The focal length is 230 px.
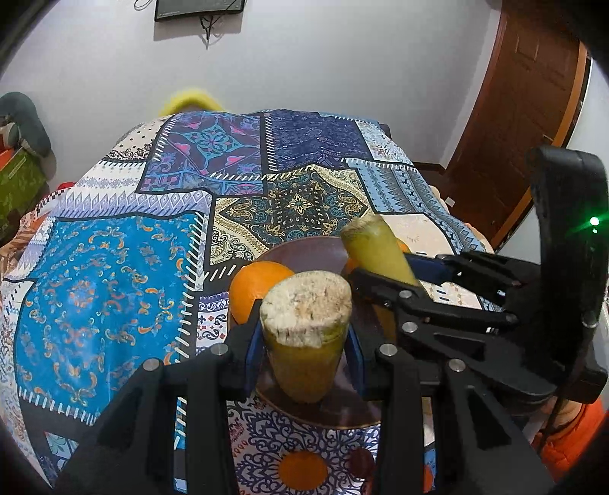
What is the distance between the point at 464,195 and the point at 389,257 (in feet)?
6.85

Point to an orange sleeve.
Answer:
(570, 437)

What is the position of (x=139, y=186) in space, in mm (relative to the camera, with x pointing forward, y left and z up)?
(267, 238, 84)

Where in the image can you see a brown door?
[525, 114]

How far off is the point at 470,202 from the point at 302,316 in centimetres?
214.4

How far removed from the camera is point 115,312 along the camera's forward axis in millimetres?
154

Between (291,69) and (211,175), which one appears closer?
(211,175)

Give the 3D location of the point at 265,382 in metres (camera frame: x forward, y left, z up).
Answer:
(0.145, 0.028, -0.098)

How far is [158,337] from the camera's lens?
16.2 cm

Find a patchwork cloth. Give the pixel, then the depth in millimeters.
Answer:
(113,266), 180 millimeters

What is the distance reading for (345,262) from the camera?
243 mm

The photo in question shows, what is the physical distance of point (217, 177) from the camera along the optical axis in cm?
32.7

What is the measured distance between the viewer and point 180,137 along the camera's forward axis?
13.08 inches

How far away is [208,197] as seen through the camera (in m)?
0.29

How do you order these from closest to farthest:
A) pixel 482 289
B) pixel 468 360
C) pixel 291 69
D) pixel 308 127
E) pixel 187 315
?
1. pixel 468 360
2. pixel 482 289
3. pixel 187 315
4. pixel 308 127
5. pixel 291 69

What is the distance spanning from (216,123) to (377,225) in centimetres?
40.7

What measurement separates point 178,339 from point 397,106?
1.69 meters

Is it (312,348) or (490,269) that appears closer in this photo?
(312,348)

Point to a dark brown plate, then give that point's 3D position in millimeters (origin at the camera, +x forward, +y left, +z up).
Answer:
(342, 423), at (127, -26, -123)

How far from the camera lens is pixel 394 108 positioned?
51.14 inches

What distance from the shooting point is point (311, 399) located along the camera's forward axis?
0.12m
